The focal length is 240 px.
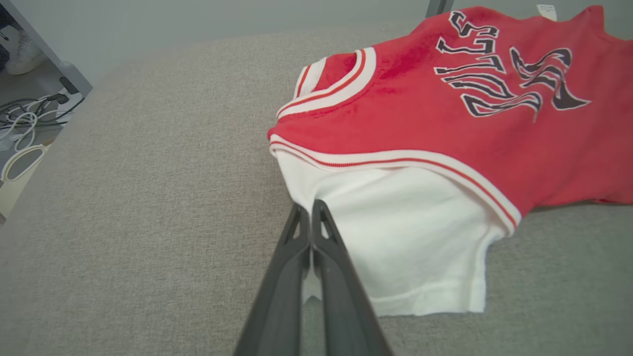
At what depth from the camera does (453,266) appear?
14.2 centimetres

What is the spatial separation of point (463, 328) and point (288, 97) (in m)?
0.235

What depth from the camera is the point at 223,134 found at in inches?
8.87

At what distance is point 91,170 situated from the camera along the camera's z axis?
0.731ft

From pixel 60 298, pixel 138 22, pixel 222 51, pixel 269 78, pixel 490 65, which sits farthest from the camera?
pixel 138 22

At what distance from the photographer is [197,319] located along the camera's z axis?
151 millimetres

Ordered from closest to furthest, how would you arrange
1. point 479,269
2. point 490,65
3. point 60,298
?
point 479,269, point 60,298, point 490,65

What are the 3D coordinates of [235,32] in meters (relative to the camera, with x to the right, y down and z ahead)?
(-0.200, -0.390, 0.590)

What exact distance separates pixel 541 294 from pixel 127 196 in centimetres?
31.1

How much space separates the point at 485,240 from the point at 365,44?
268 mm

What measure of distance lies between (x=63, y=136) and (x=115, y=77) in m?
0.112

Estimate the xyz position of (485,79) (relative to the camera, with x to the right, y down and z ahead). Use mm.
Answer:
(149, -97, 208)

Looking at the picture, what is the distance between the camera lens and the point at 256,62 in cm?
29.4

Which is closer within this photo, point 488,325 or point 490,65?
point 488,325

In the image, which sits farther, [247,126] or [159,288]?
[247,126]

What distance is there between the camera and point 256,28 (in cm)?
58.9

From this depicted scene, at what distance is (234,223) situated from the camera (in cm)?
17.8

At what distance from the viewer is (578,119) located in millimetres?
183

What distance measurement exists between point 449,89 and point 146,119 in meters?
0.297

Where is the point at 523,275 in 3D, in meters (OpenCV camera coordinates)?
(0.133, 0.055, 0.151)

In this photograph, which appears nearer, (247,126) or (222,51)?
(247,126)

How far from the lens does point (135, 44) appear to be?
0.593 m

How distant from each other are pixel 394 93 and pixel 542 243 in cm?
15.5
